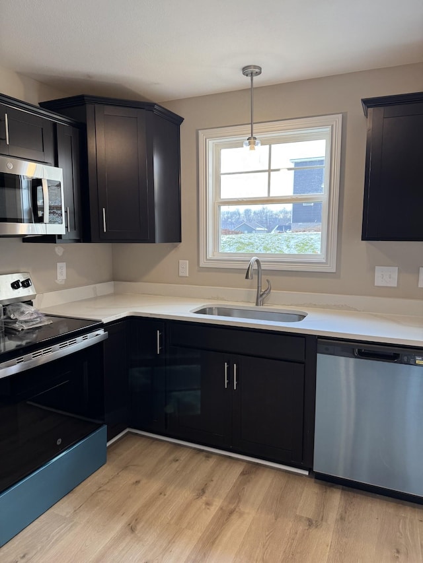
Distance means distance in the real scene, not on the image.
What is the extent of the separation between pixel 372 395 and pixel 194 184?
6.24ft

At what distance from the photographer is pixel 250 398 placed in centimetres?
231

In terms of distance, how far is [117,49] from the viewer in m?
2.14

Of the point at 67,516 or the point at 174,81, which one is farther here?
the point at 174,81

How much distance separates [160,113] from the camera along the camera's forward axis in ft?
8.86

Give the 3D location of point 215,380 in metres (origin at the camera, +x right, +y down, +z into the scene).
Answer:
(0.02, 0.61, 2.40)

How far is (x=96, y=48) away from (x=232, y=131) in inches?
41.2

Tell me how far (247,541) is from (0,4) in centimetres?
264

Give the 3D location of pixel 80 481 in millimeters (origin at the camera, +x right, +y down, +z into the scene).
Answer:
(-727, 1116, 2180)

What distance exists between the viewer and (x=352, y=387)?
6.71ft

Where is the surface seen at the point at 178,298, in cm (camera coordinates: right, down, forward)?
(-25, 13, 303)

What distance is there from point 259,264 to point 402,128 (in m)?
1.17

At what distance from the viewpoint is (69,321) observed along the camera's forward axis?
2.30 m

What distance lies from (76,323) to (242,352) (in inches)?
38.3

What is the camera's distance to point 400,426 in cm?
196

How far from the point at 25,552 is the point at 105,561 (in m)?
0.36

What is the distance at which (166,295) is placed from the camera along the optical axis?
313 centimetres

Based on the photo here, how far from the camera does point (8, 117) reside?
206cm

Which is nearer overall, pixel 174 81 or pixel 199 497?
pixel 199 497

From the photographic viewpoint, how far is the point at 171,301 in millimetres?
2895

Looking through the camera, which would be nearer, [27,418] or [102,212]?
[27,418]
